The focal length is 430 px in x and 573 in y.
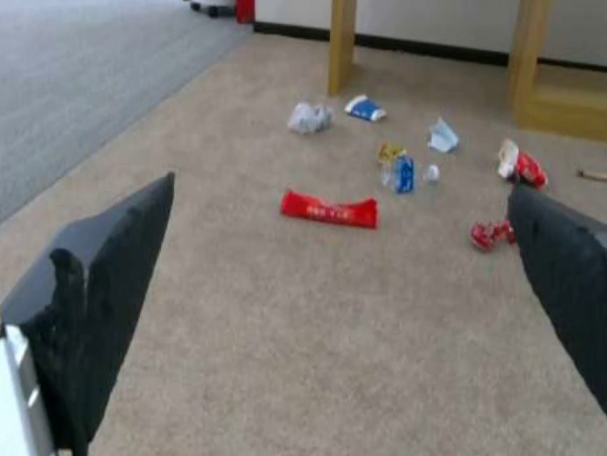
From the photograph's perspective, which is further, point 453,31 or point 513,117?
point 453,31

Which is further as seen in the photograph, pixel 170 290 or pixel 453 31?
pixel 453 31

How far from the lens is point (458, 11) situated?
6.415 feet

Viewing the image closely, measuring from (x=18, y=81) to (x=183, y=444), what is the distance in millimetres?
1528

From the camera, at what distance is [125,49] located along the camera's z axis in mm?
1961

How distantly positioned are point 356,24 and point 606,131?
1163 mm

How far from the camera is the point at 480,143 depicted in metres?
1.365

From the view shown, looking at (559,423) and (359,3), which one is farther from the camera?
(359,3)

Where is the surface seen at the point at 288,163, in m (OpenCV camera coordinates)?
(-0.044, -0.141, 1.232)

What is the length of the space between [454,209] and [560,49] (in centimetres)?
125.0

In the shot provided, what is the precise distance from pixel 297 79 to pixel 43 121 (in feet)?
3.032

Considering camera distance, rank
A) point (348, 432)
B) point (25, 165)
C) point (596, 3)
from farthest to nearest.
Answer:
1. point (596, 3)
2. point (25, 165)
3. point (348, 432)

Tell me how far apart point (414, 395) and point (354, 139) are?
2.536ft

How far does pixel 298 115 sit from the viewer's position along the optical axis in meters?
1.334

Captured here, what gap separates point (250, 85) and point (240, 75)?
109mm

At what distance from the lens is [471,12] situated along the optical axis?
194.2 cm

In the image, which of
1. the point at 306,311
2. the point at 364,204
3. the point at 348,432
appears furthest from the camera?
the point at 364,204

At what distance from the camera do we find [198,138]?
4.353 ft

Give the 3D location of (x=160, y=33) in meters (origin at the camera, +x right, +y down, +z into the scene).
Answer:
(-0.752, -0.770, 2.209)

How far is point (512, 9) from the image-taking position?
74.28 inches

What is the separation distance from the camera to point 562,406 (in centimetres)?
68.7

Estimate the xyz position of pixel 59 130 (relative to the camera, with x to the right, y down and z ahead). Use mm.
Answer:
(-772, -231, 1335)

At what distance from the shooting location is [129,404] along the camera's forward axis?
66.9 centimetres
